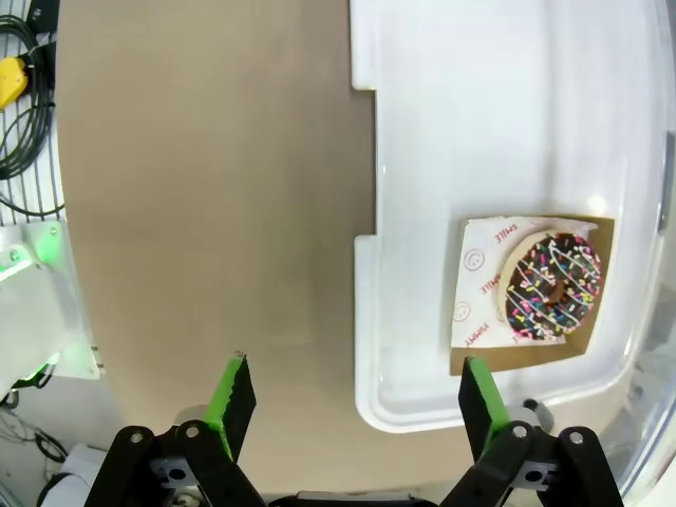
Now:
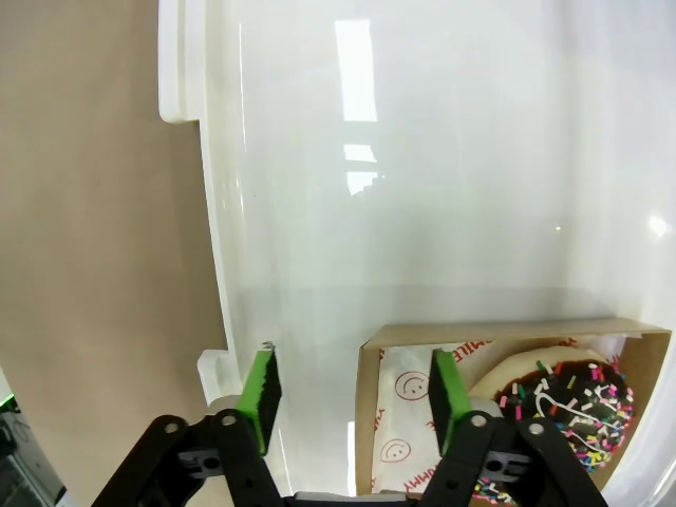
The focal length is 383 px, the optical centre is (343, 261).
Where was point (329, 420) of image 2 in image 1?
[421, 291]
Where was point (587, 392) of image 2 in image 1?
[575, 248]
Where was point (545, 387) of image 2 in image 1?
[553, 244]
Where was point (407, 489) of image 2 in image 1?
[466, 346]
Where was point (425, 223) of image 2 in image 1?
[482, 158]
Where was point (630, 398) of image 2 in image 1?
[597, 259]
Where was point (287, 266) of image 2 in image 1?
[407, 182]
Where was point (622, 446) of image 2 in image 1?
[598, 295]
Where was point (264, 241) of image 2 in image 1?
[395, 166]
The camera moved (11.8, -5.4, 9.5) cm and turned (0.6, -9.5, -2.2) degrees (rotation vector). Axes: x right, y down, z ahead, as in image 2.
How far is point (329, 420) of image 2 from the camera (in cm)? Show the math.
Same point in image 1: (421, 291)
Lens distortion: too large to triangulate
Estimated depth ≈ 19.1 cm
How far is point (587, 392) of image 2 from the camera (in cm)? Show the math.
Same point in image 1: (575, 248)
Lens distortion: too large to triangulate
Estimated depth ≈ 13.1 cm
